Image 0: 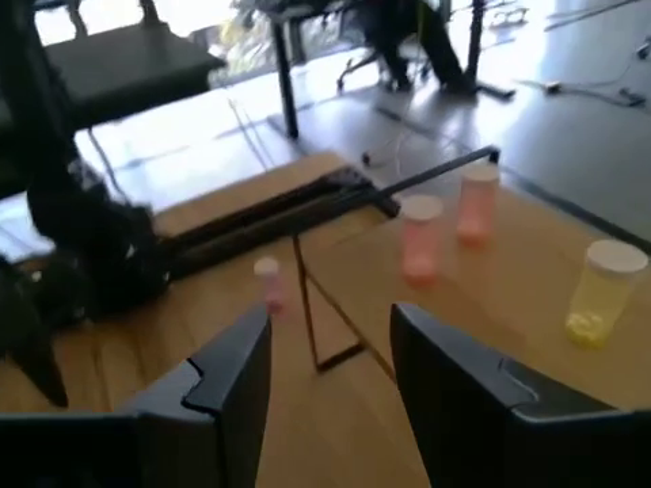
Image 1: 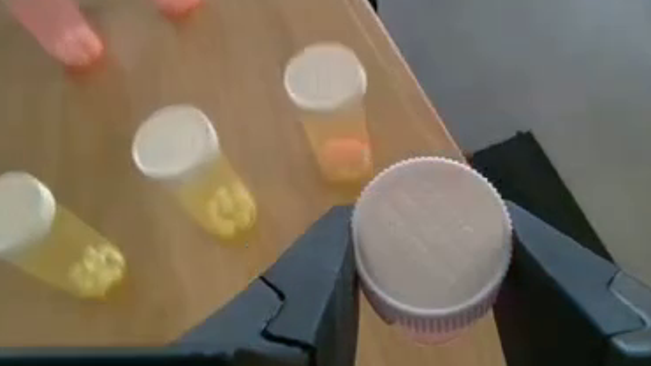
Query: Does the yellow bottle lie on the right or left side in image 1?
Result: left
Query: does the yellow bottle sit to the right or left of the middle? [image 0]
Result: right
